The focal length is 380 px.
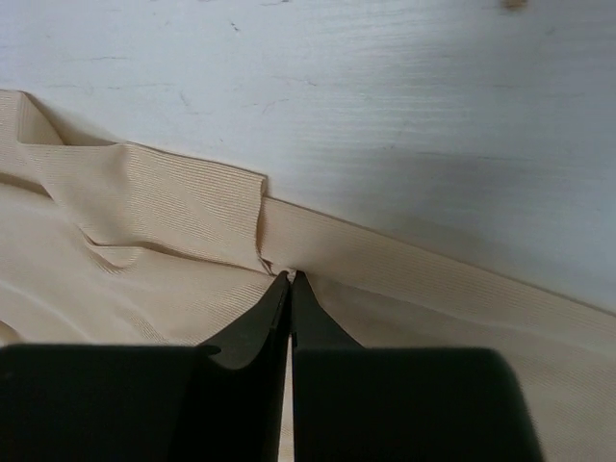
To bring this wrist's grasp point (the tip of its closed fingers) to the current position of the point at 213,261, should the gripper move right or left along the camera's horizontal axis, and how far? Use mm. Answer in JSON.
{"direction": "left", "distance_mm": 35}

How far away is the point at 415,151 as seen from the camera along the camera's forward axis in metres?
0.110

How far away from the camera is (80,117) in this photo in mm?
156

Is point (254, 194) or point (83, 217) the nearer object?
point (254, 194)

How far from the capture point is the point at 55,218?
0.184 m

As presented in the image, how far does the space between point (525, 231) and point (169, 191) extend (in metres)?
0.129

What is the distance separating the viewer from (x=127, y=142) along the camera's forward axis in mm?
154

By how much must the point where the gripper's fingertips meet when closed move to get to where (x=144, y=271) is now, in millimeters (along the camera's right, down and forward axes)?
(-69, 0, 25)

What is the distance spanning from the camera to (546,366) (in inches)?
5.18

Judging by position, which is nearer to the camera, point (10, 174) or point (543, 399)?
point (543, 399)

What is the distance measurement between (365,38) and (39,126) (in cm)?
14.5

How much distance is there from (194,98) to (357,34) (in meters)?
0.061

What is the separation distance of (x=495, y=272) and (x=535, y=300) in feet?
0.048

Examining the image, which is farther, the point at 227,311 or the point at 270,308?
the point at 227,311

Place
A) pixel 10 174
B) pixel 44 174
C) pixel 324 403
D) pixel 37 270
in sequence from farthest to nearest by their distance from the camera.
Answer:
pixel 37 270
pixel 10 174
pixel 44 174
pixel 324 403

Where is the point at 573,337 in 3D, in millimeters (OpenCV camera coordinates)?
(87, 33, 123)

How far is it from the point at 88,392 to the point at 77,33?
148mm

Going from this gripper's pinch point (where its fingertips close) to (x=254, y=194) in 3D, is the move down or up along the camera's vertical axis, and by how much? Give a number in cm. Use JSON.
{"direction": "up", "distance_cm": 3.2}

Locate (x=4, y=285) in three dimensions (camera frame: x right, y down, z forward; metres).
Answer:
(-0.198, 0.032, 0.243)

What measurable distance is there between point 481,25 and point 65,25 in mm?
138

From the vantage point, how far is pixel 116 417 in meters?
0.030

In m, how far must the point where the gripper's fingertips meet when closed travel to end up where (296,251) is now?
0.012

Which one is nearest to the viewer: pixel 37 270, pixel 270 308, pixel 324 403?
pixel 324 403

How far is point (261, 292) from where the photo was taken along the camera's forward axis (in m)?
0.157

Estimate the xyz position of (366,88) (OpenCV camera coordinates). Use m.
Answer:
(0.016, -0.042, 0.106)

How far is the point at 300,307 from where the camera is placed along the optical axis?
10.3cm

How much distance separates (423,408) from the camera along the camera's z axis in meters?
0.030
